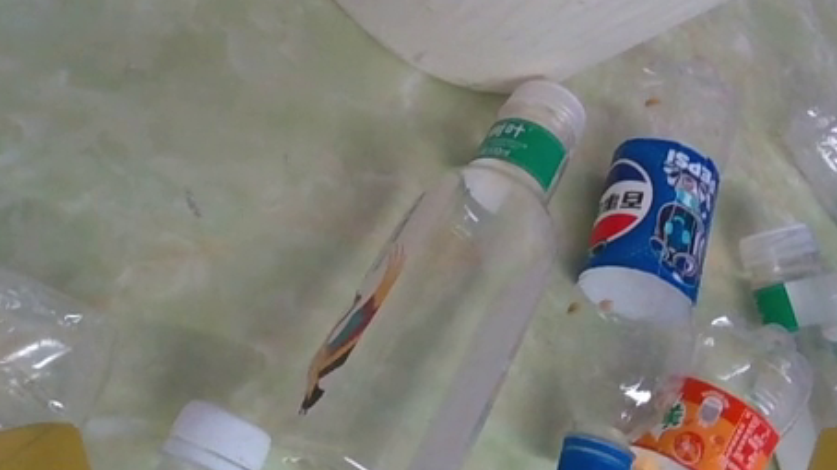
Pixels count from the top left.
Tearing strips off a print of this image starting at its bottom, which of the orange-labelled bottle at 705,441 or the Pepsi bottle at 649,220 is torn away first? the orange-labelled bottle
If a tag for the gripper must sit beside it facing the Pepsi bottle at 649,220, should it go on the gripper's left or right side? right
